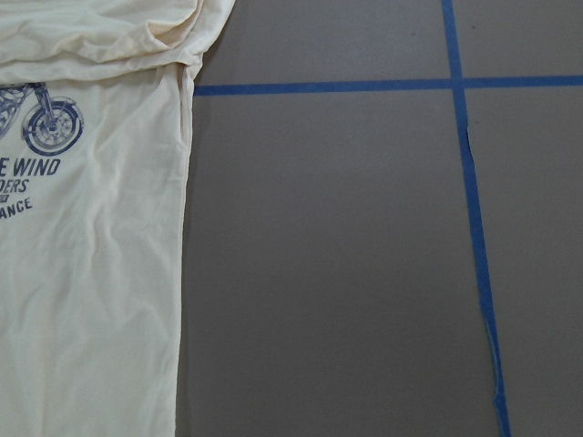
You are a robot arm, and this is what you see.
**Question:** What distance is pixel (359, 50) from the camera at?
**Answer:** It's 374 millimeters away.

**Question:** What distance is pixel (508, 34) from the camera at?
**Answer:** It's 375 millimeters away.

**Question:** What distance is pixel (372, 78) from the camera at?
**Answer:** It's 367 millimeters away.

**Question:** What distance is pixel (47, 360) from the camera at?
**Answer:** It's 306 millimeters away.

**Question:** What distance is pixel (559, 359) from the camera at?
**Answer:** It's 303 millimeters away.

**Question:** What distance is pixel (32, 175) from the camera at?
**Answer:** It's 345 millimeters away.

